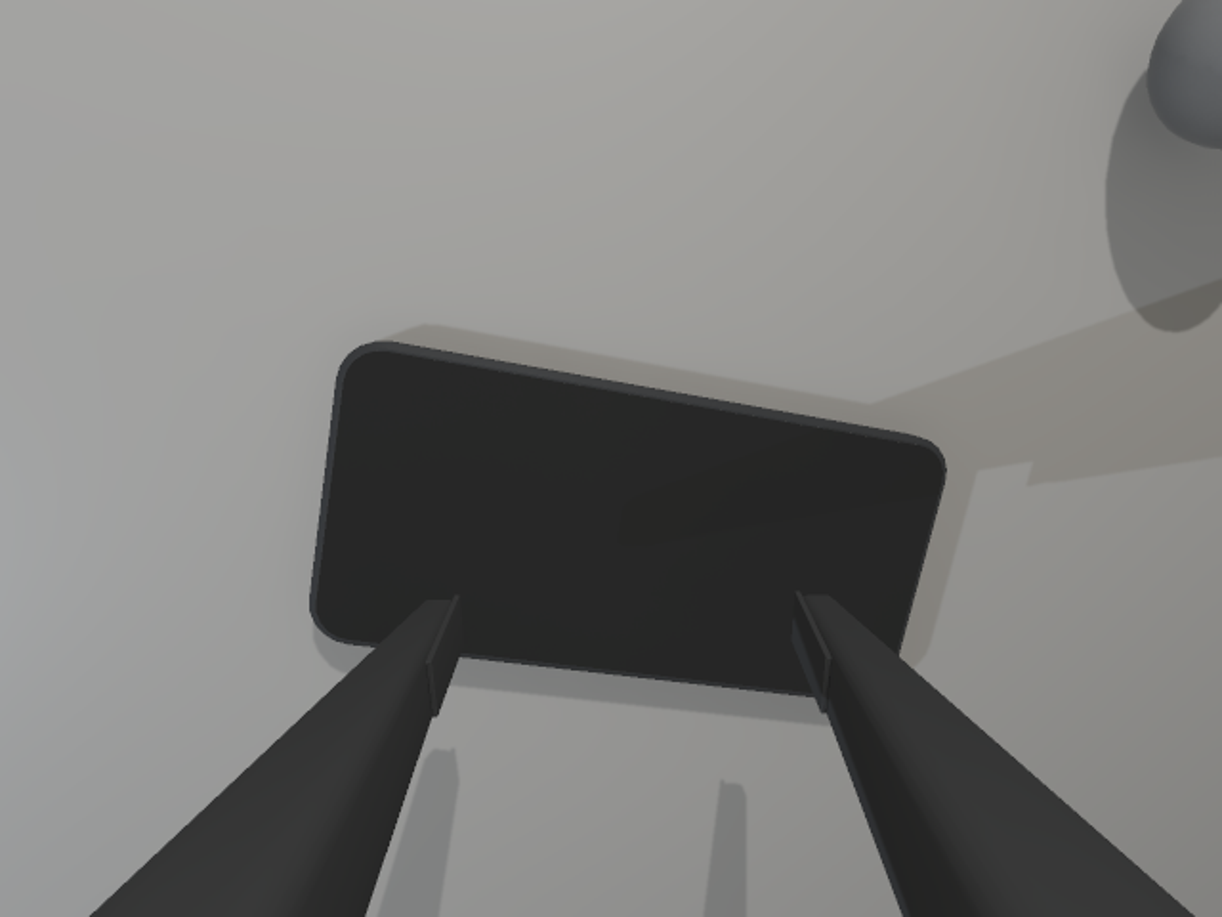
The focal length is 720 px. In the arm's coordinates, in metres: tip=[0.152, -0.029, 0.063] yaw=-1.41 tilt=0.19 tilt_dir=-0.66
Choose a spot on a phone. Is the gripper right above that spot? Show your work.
Phone: at (608, 518)
Going straight down, the gripper lands at: (608, 567)
Error right in the image ≈ 0.000 m
Error up in the image ≈ 0.012 m
Image right, in the arm's axes = (cos(yaw), sin(yaw)) = (cos(-1.41), sin(-1.41)) = (0.160, -0.987)
Image up, in the arm's axes = (-sin(yaw), cos(yaw)) = (0.987, 0.160)
Move = error right · image right + error up · image up = 0.000 · (0.160, -0.987) + 0.012 · (0.987, 0.160) = (0.012, 0.002) m
Target = tip + move = (0.152, -0.029) + (0.012, 0.002) = (0.164, -0.027) m
Length of the move = √(0.012² + 0.002²) = 0.012 m
Lined up (within 0.02 m)? 0.012 < 0.02, so yes
